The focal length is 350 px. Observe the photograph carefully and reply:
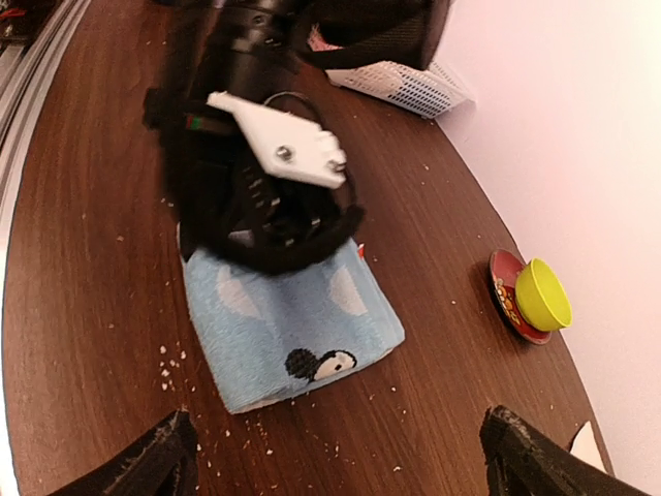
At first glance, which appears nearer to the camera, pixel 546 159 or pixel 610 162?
pixel 610 162

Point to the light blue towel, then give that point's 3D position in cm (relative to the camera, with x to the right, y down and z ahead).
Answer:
(289,320), at (-3.0, 4.8, 22.2)

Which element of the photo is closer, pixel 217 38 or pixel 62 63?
pixel 217 38

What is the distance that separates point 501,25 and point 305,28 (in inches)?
26.31

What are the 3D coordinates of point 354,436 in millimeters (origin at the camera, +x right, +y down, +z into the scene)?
(14, 137, 227)

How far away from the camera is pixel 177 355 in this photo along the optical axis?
7.62 inches

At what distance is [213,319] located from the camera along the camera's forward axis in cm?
18.4

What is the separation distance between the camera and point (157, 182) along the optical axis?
25.4 centimetres

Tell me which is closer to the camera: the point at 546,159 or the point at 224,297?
the point at 224,297

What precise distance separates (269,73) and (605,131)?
58.2 centimetres

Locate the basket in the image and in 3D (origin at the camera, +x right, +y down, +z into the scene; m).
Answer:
(403, 88), at (0.120, -0.280, 0.573)

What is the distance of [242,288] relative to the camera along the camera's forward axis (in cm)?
19.8

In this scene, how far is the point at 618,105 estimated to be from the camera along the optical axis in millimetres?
428

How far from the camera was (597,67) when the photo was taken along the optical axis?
0.448 m

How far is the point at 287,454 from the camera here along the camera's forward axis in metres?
0.195

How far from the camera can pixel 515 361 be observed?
1.284 ft

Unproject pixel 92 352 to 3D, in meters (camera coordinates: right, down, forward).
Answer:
(-0.141, 0.062, 0.163)

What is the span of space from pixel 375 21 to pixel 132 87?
0.915 ft

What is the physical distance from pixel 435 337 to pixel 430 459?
12.3 cm
